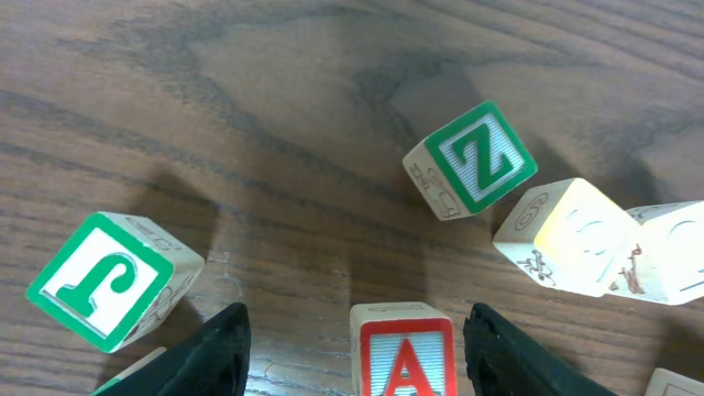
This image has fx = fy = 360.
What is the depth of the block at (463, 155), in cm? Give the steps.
Actual span: about 3.0 cm
Endpoints: (444, 126), (494, 202)
Span in the image = sqrt((494 - 444)^2 + (202 - 126)^2) = 91 px
Depth = focal length * actual span / span in the image = 360 * 3.0 / 91 = 11.9 cm
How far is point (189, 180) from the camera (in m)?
0.138
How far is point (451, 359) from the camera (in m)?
0.109
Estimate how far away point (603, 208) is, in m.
0.121
